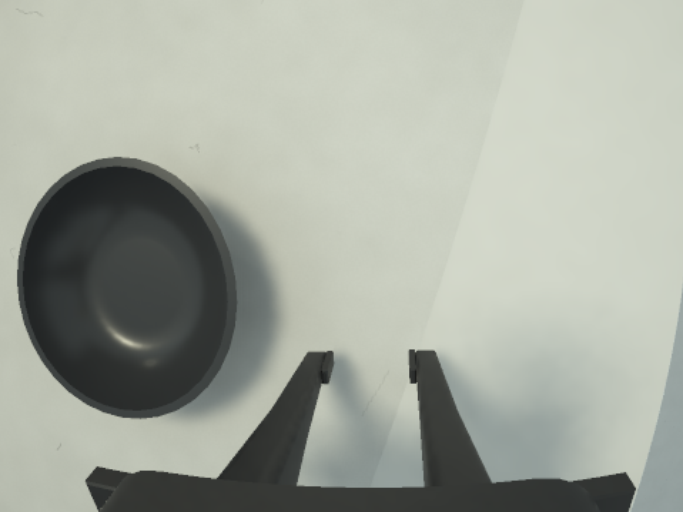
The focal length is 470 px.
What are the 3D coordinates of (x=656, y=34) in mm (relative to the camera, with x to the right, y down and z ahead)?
(133, -95, 153)

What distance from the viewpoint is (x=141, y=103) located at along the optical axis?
0.164 metres

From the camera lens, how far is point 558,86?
15.7 centimetres

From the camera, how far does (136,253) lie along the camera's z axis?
163 millimetres

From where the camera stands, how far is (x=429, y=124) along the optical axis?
0.526ft

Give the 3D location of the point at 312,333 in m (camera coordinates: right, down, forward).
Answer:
(-0.010, 0.027, 0.167)

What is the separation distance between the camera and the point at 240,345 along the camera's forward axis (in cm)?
16.8

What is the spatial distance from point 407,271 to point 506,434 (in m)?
0.077

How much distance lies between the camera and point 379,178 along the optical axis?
16.2cm

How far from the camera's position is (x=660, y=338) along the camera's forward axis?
162mm

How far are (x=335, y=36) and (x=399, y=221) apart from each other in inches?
2.85

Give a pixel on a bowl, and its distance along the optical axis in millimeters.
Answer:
[127, 288], 164 millimeters

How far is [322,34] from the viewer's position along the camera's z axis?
6.28 inches

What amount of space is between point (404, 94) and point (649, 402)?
0.537ft

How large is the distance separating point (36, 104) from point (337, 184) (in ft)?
0.447
